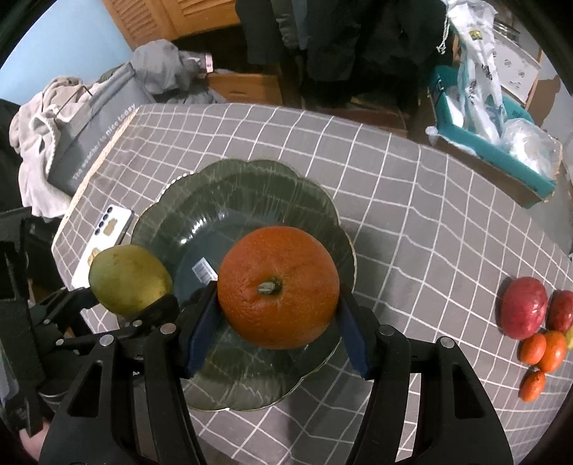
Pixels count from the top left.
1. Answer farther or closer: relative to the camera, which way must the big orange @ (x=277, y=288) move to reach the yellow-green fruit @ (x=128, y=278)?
Farther
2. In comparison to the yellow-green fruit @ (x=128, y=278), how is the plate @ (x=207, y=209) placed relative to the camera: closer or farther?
Farther
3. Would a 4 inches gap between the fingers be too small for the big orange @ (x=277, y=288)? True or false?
False
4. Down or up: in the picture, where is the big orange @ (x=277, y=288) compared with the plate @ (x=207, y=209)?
Down
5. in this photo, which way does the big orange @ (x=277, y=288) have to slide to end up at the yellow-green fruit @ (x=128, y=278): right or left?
Left
